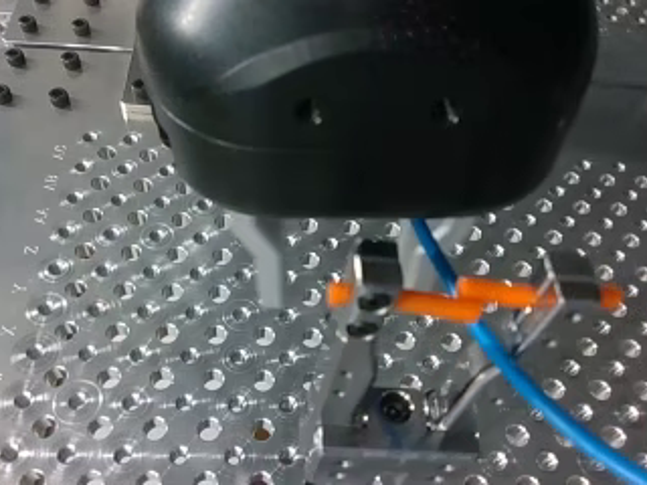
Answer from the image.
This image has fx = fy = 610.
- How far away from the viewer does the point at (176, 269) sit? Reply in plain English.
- The camera sees the point at (176, 269) at a depth of 10.6 inches.
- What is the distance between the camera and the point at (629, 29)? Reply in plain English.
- The point at (629, 29) sits 16.6 inches from the camera.
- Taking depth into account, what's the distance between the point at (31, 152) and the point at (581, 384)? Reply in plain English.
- Measured in 3D, the distance from the point at (31, 152) to the point at (581, 384) is 10.8 inches.
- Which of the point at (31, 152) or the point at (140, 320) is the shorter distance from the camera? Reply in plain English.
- For the point at (31, 152) versus the point at (140, 320), closer to the camera is the point at (140, 320).
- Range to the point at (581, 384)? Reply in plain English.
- The distance from the camera to the point at (581, 384) is 10.2 inches.
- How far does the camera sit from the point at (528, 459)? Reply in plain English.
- Measured from the camera, the point at (528, 459) is 9.4 inches away.
